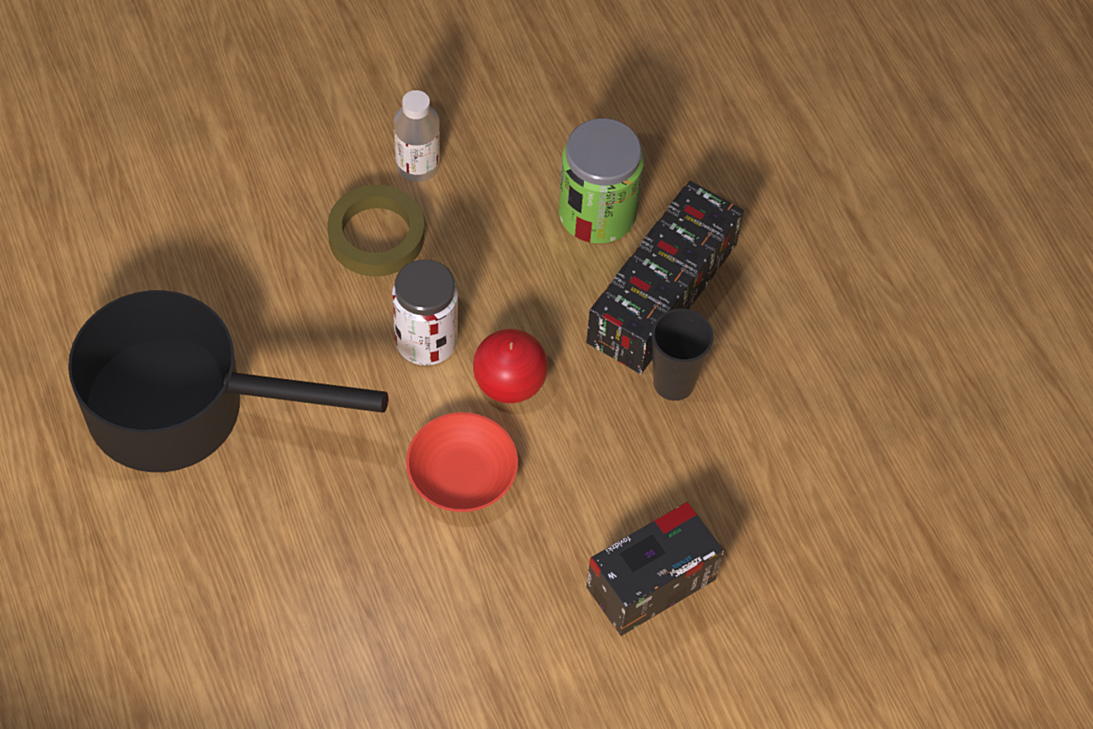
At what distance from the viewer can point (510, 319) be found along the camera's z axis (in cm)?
229.0

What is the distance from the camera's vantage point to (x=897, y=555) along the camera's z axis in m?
2.163

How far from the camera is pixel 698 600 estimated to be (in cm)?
213.0

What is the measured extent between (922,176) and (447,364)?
0.606 meters

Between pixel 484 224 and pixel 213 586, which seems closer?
pixel 213 586

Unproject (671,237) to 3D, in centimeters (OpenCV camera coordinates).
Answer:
(13.7, -13.9, 226.5)

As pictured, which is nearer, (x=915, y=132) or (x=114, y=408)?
(x=114, y=408)

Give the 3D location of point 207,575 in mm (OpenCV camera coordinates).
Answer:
(-348, 217, 2124)

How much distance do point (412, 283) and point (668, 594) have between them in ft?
1.376

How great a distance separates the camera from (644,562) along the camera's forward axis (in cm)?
206.6

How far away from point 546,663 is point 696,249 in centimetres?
48.8

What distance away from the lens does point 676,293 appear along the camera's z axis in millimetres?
2230

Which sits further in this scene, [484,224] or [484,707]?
[484,224]

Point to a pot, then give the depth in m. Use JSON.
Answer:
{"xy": [174, 381], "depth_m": 2.231}

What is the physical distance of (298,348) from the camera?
226.1 cm

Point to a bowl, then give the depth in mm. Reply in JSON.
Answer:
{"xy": [462, 462], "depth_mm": 2195}

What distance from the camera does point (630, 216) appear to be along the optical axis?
2.320 m

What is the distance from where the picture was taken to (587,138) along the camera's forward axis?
2259 millimetres

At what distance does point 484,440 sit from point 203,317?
32.5 cm
